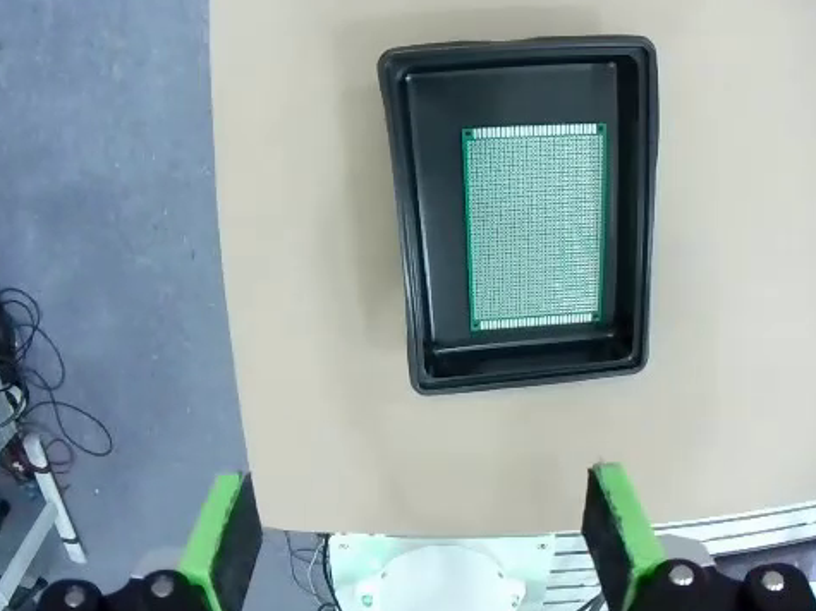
[request] Is the tray more than 32 cm wide, edge to edge?
[reply] No
[request] How far away does the tray sit from the point where this was shot?
[reply] Approximately 30.9 cm
[request] What does the BCB measure across?
[reply] Approximately 8.1 cm
